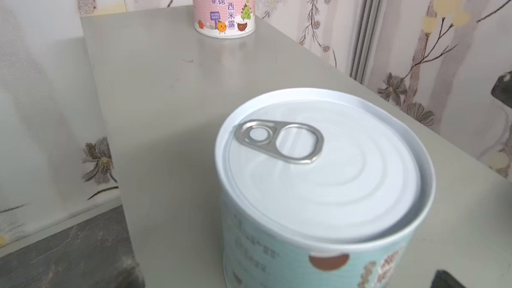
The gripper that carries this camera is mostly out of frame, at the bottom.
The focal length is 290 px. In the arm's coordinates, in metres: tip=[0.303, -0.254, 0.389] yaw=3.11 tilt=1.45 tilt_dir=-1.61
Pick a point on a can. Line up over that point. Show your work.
Can: at (327, 175)
Going straight down, the gripper lands at: (281, 282)
Error right in the image ≈ 0.014 m
Error up in the image ≈ 0.021 m
Image right, in the arm's axes = (cos(yaw), sin(yaw)) = (cos(3.11), sin(3.11)) = (-1.000, 0.032)
Image up, in the arm's axes = (-sin(yaw), cos(yaw)) = (-0.032, -1.000)
Move = error right · image right + error up · image up = 0.014 · (-1.000, 0.032) + 0.021 · (-0.032, -1.000) = (-0.015, -0.021) m
Target = tip + move = (0.303, -0.254) + (-0.015, -0.021) = (0.288, -0.275) m
Length of the move = √((-0.015)² + (-0.021)²) = 0.026 m
Lined up before moving (within 0.02 m)? 0.026 ≥ 0.02, so no
